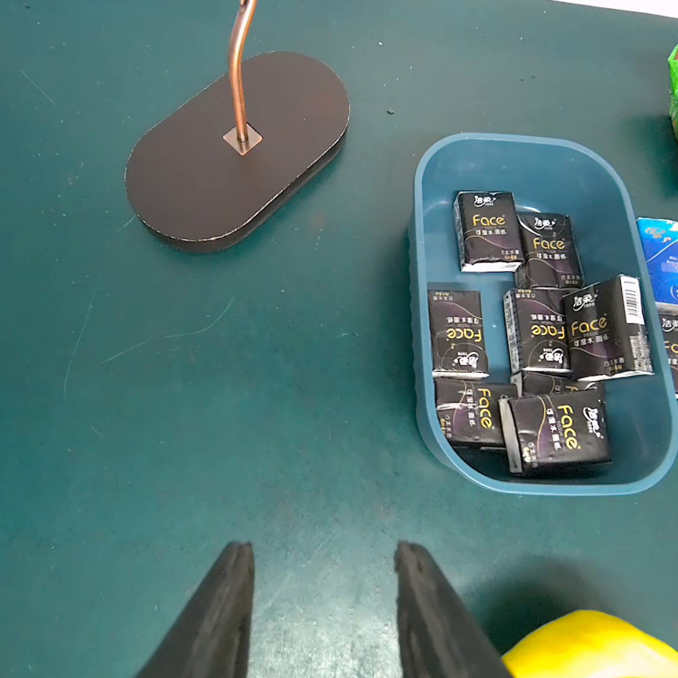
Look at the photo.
Operator: The box at <672, 240> is on the left or the right of the end effector?
Robot: right
Operator: Would the box at <672, 240> remain out ahead of the end effector after it moves 60cm forward? Answer yes or no.
Robot: No
